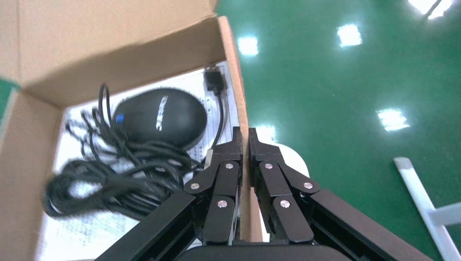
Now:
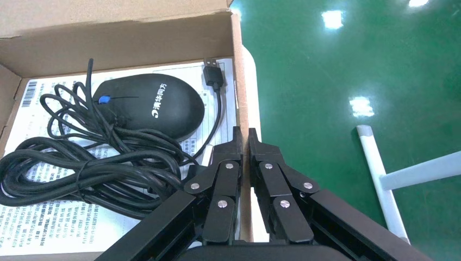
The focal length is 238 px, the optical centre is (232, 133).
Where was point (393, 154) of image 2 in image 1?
[439, 185]
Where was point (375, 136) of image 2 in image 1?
[415, 168]
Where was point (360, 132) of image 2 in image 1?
[398, 165]
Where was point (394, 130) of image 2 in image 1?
[437, 163]
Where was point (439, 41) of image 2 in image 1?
out of view
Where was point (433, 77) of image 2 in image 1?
out of view
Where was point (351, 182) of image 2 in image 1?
[398, 220]
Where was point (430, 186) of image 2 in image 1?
out of view
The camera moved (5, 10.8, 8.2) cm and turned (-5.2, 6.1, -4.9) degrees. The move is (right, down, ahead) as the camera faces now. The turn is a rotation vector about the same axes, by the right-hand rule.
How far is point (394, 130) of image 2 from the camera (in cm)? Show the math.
Match in image 1: (437, 163)
Lens distortion: small
Without the rotation = (437, 163) rotated by (5.2, -6.1, 4.9) degrees = (393, 155)
Shift in y = 155 - 130 = 25 px
Pixels from centre = 155 - 133 = 22 px
Depth = (focal length · move down - pixels from centre · move ahead) / shift = (238 · 10.8 - 22 · 8.2) / 25 = (2570.4 - 180.4) / 25 = 2390 / 25 = 95.6 cm
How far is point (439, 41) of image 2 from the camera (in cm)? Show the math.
Match in image 1: out of view, so can't triangulate
Estimated depth ≈ 112.3 cm
